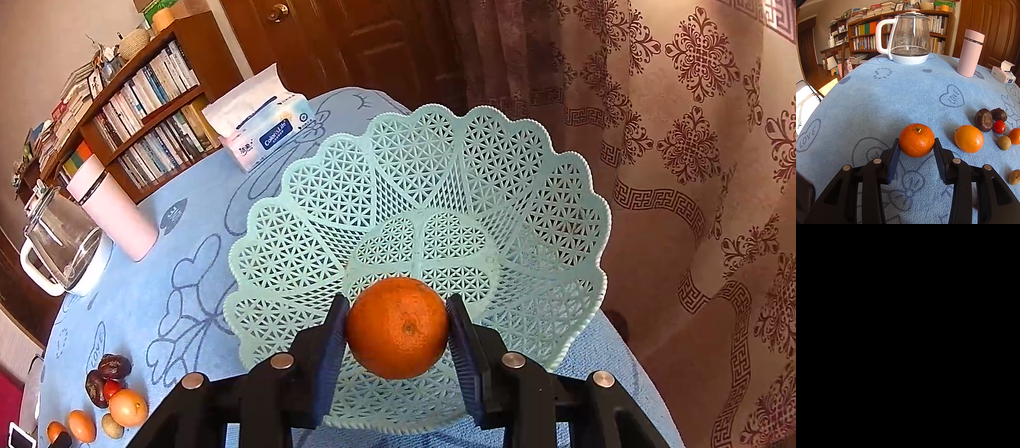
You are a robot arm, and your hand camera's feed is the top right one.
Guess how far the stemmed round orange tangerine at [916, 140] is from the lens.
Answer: 9.7 cm.
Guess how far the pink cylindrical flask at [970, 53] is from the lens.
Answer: 24.6 cm.
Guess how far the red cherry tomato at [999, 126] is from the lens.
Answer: 13.9 cm.
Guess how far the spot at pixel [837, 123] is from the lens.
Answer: 15.1 cm.
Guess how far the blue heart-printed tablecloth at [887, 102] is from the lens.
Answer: 19.2 cm.
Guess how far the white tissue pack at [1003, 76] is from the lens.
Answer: 29.4 cm.
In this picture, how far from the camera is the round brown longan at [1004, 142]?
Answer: 11.4 cm.
